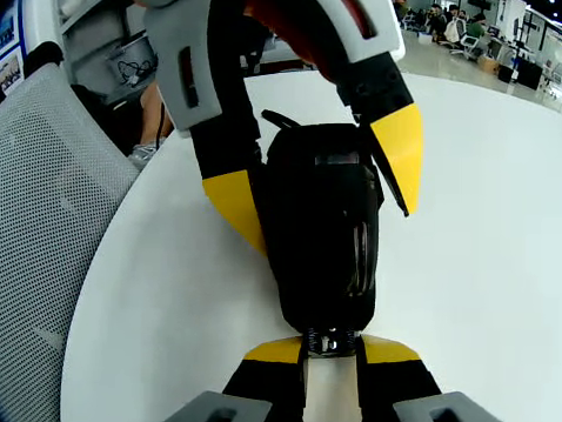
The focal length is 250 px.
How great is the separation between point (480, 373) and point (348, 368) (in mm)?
78

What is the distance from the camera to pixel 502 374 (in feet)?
0.25

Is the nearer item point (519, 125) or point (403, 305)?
point (403, 305)

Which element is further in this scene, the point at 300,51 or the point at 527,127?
the point at 527,127

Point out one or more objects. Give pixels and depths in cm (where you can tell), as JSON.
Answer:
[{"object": "tape measure", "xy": [325, 225], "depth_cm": 8.9}, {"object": "chair", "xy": [20, 202]}]

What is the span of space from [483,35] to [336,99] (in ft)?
16.94

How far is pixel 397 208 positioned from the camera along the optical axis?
0.17 metres

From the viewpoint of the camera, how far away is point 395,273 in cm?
13.7

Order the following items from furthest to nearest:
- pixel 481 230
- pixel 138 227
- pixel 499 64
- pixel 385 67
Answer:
1. pixel 499 64
2. pixel 138 227
3. pixel 481 230
4. pixel 385 67

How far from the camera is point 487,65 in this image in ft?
8.32

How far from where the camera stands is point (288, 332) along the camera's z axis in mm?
126

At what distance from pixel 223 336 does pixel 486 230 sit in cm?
19.7

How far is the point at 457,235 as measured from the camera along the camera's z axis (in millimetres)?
144

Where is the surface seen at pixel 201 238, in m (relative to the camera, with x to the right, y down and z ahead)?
(-0.060, 0.020, 0.182)

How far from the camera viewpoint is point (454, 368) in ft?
0.30

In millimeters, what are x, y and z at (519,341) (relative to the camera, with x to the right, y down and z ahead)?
(142, 81, 84)

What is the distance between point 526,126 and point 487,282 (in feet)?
1.10

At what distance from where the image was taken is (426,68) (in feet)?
8.59
